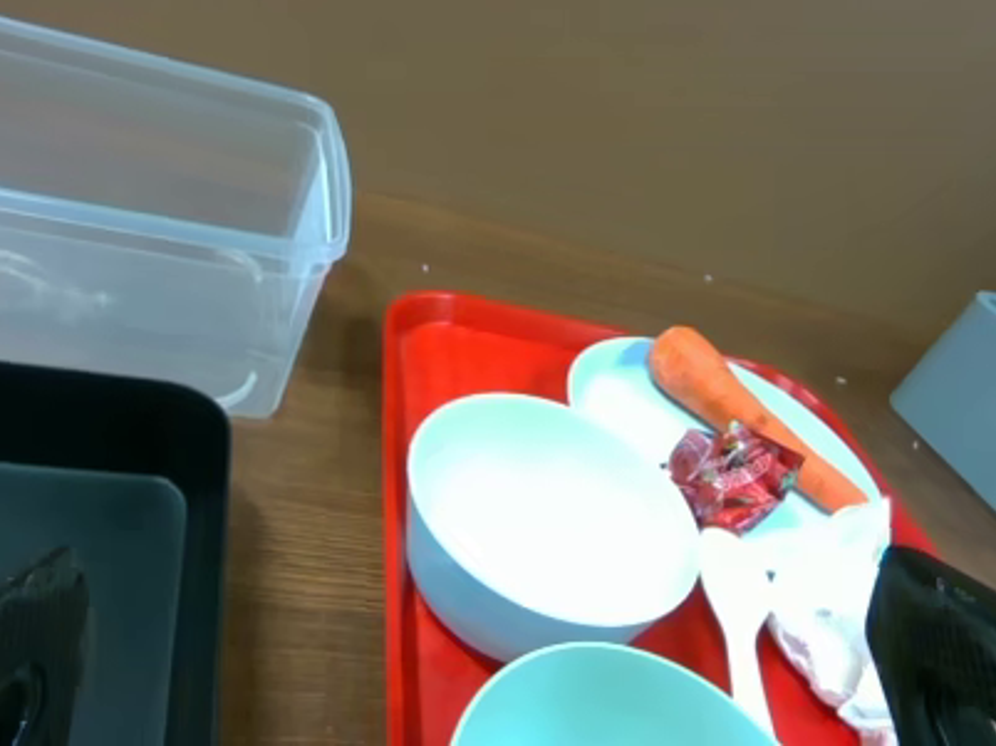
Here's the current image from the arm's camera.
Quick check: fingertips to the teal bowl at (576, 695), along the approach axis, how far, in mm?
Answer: 102 millimeters
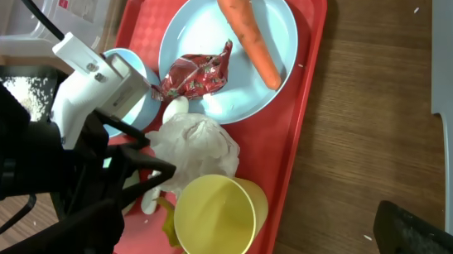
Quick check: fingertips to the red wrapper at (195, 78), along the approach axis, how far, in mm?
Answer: 236 millimeters
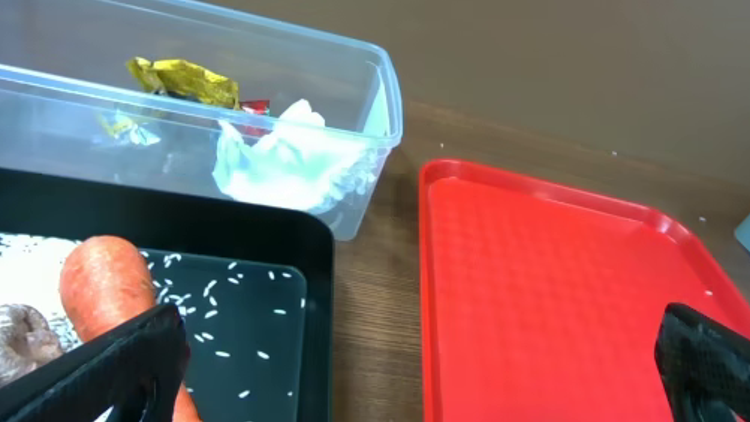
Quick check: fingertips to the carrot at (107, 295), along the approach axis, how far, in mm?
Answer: 105 millimeters
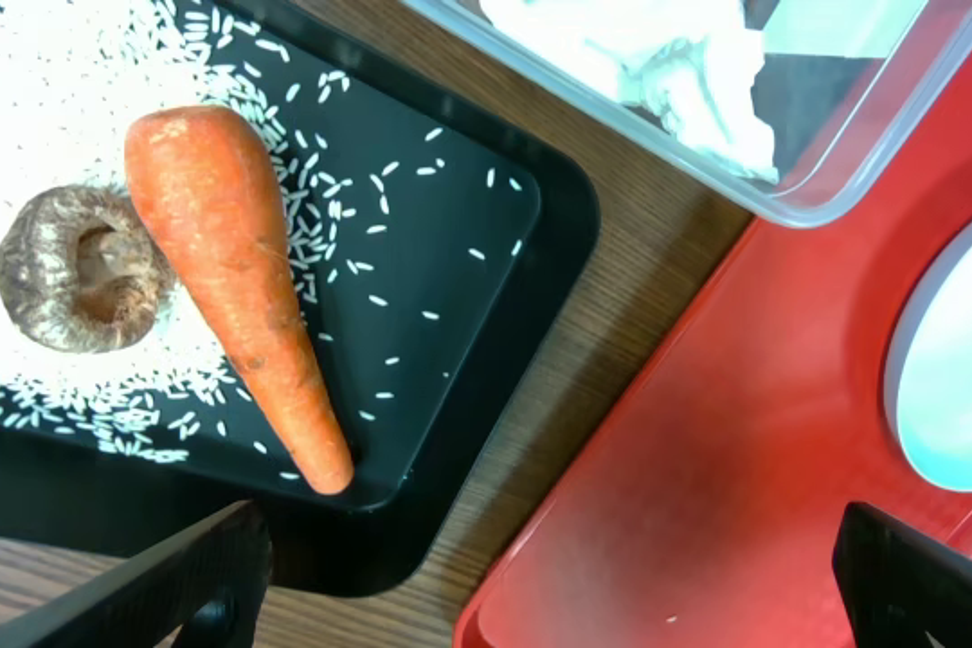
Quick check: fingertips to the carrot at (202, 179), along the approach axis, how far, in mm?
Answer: 91 millimeters
